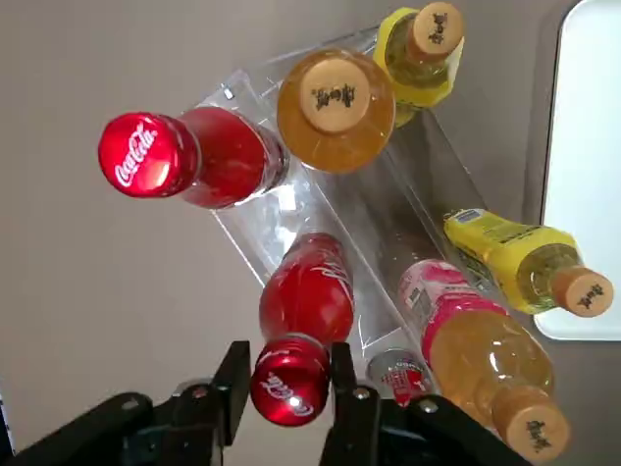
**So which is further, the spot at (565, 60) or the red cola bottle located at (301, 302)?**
The spot at (565, 60)

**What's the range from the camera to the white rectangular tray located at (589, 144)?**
42.4cm

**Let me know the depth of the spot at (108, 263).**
49.0cm

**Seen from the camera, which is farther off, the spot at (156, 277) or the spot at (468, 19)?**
The spot at (156, 277)

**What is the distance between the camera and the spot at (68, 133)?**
46.4cm

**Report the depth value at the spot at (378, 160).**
44.4cm

